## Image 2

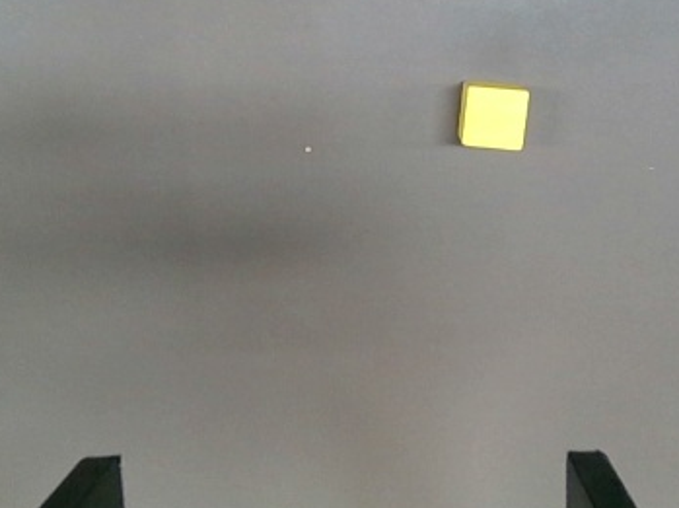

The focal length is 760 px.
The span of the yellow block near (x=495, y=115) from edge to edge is 57 millimetres.
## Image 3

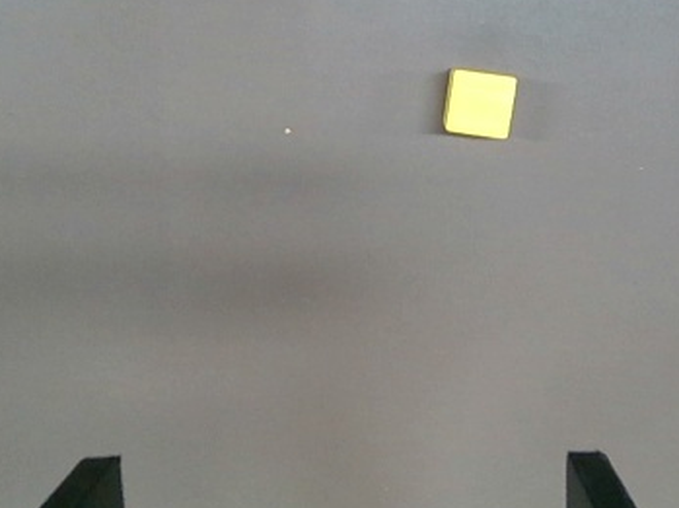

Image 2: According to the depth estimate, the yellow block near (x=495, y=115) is 611 millimetres from the camera.
